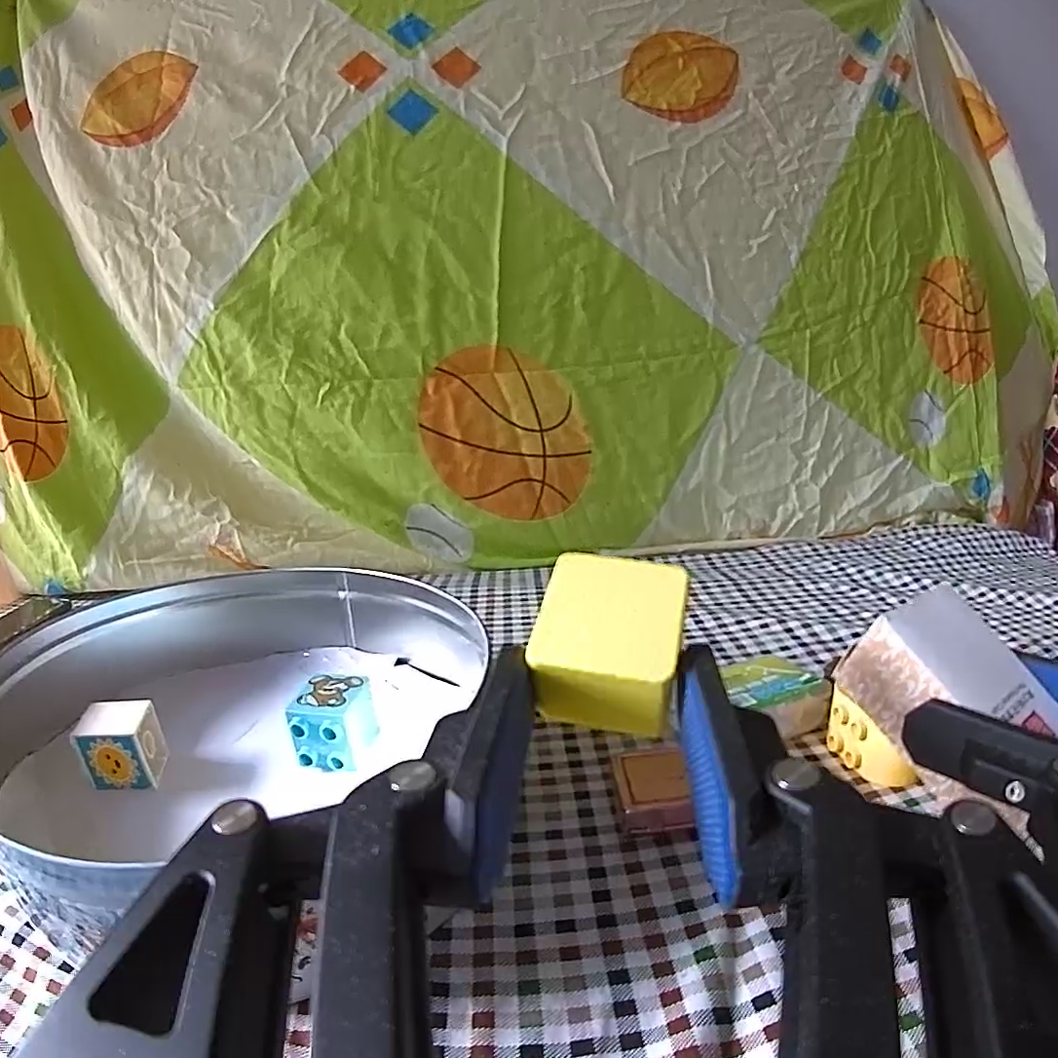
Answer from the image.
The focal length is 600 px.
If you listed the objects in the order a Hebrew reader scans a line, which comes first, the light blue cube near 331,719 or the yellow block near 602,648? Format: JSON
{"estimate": "the yellow block"}
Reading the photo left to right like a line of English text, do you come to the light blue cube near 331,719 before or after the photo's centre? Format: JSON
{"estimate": "before"}
